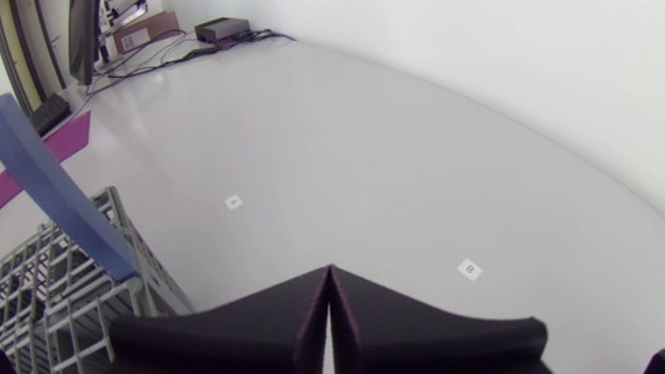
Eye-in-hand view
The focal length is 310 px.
The point at (352,92) is more remote from the camera than the point at (429,247) by 9.1 in.
The point at (115,307) appears at a camera distance of 4.2 in.
Depth-wise, of the point at (396,284) and the point at (440,34), the nearer is the point at (396,284).
In this image, the depth of the point at (448,172) is roughly 12.6 in.
Relative to the camera, the point at (208,33) sits at a depth of 32.6 in.
distance from the point at (440,34) to the point at (115,307) is roughly 20.9 in
